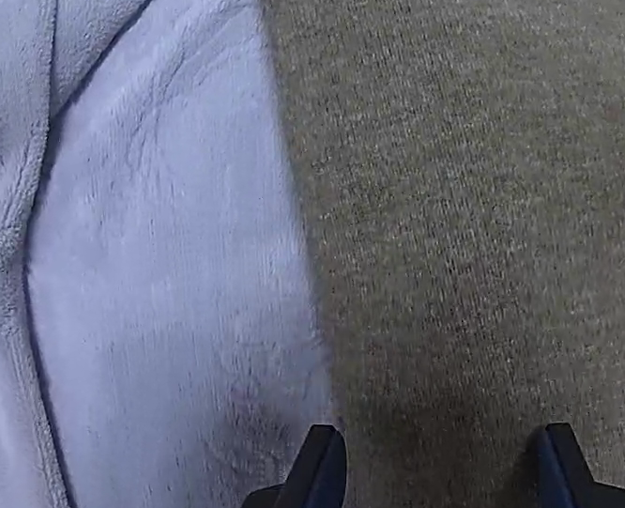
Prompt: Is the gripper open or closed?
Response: Open

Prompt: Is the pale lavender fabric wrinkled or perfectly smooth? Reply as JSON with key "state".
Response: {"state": "wrinkled"}

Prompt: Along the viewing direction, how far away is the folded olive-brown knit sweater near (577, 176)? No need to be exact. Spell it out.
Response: Twelve centimetres.

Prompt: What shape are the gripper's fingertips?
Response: They are narrow and angular, tapering to blunt tips.

